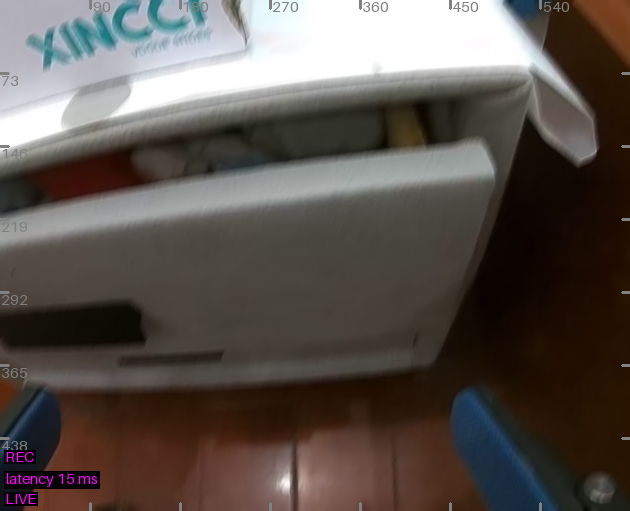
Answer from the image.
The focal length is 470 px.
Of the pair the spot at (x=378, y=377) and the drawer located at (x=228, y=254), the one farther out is the spot at (x=378, y=377).
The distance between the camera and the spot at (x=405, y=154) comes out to 16.1cm.
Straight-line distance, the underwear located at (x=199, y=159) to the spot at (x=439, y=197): 14.7cm.
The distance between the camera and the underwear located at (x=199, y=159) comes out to 25.6cm.
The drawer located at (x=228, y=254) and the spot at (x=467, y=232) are 9.8cm apart.
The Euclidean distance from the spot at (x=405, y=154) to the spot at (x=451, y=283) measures 8.7cm.
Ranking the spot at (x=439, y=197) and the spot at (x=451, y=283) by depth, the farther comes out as the spot at (x=451, y=283).
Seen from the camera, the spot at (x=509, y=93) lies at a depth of 15.3cm.
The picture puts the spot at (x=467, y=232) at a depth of 18.6cm.
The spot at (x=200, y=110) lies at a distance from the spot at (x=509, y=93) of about 11.1cm.
